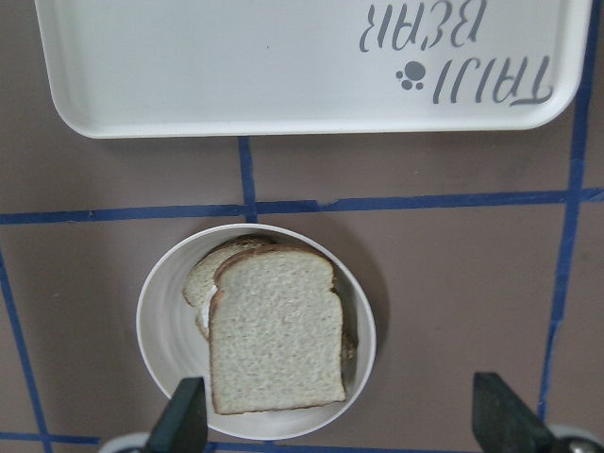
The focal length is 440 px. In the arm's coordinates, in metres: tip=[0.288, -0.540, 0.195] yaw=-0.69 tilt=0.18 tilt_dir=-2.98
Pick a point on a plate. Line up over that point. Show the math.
Plate: at (175, 351)
Going straight down, the gripper lands at: (348, 242)
Gap right in the picture ≈ -0.154 m
Gap up in the picture ≈ -0.101 m
Picture right, in the arm's axes = (cos(yaw), sin(yaw)) = (cos(-0.69), sin(-0.69)) = (0.771, -0.637)
Picture up, in the arm's axes = (-sin(yaw), cos(yaw)) = (0.637, 0.771)
Move = gap right × picture right + gap up × picture up = -0.154 × (0.771, -0.637) + (-0.101) × (0.637, 0.771) = (-0.183, 0.020) m
New position = tip + move = (0.288, -0.540) + (-0.183, 0.020) = (0.105, -0.520) m
Distance to move = √((-0.183)² + 0.020²) = 0.184 m
Lined up before the move (within 0.02 m)? 0.184 ≥ 0.02, so no
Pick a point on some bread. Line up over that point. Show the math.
Bread: at (276, 307)
Going straight down, the gripper lands at: (348, 242)
Gap right in the picture ≈ -0.054 m
Gap up in the picture ≈ -0.041 m
Picture right, in the arm's axes = (cos(yaw), sin(yaw)) = (cos(-0.69), sin(-0.69)) = (0.771, -0.637)
Picture up, in the arm's axes = (-sin(yaw), cos(yaw)) = (0.637, 0.771)
Move = gap right × picture right + gap up × picture up = -0.054 × (0.771, -0.637) + (-0.041) × (0.637, 0.771) = (-0.068, 0.003) m
New position = tip + move = (0.288, -0.540) + (-0.068, 0.003) = (0.220, -0.537) m
Distance to move = √((-0.068)² + 0.003²) = 0.068 m
Lined up before the move (within 0.02 m)? 0.068 ≥ 0.02, so no
